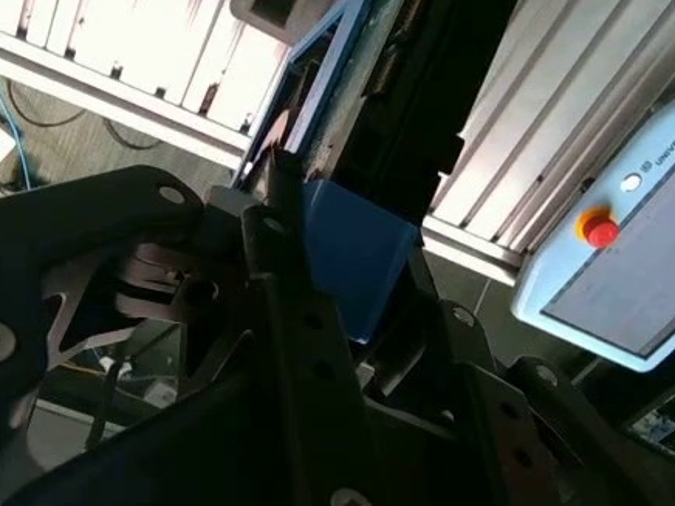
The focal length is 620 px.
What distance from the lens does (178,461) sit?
6.8 centimetres

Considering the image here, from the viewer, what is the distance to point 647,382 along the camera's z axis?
6.391 ft

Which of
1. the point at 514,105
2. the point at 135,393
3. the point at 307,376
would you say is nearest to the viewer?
the point at 307,376

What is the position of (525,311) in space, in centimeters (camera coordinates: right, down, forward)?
(19.3, 6.1, 64.7)

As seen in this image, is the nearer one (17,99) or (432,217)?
(432,217)

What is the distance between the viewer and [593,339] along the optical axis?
68.7 centimetres

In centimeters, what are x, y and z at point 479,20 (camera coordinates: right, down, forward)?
(3.1, -5.1, 13.7)

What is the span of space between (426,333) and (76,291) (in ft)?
0.216

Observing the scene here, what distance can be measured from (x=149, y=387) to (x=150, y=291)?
1.835 metres

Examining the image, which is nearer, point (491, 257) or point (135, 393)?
point (491, 257)

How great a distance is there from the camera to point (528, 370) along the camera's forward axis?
0.120 m

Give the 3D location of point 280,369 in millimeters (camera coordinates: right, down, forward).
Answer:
(-7, 15, 78)

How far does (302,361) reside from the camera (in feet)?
0.266

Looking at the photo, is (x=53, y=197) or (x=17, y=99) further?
(x=17, y=99)

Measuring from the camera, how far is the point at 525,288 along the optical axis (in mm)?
635

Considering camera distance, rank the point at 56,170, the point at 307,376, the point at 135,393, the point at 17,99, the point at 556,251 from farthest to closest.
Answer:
the point at 135,393 > the point at 56,170 > the point at 17,99 > the point at 556,251 > the point at 307,376

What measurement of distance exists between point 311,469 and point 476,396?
38 mm

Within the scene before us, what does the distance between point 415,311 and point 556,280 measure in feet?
1.770

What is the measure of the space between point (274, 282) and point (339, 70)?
9.4cm

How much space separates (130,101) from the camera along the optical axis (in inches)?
20.70

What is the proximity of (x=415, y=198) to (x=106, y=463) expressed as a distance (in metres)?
0.085

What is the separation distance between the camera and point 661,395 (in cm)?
189.0

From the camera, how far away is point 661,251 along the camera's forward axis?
632 millimetres
